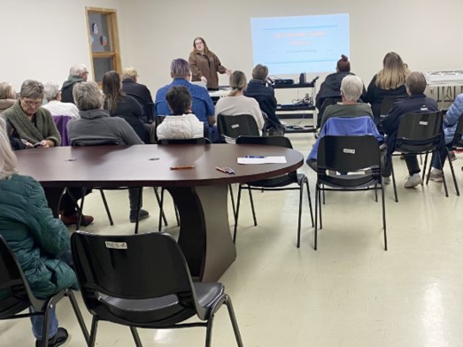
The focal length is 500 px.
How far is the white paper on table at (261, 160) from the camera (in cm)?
284.8
